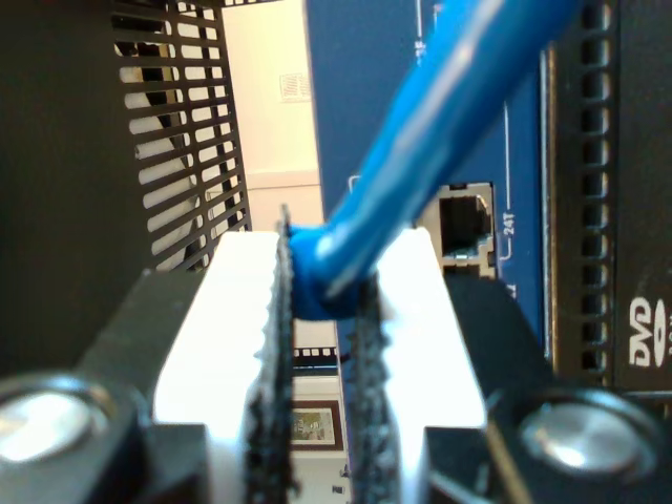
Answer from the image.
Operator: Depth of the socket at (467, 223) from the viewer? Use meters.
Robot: 0.135 m
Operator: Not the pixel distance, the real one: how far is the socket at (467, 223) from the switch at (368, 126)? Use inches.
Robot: 1.1 in
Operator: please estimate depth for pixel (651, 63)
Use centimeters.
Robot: 10.9 cm
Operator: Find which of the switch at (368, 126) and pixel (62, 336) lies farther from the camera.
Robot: pixel (62, 336)
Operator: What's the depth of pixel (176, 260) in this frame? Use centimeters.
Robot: 42.9 cm
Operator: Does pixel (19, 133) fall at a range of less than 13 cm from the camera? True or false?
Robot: false
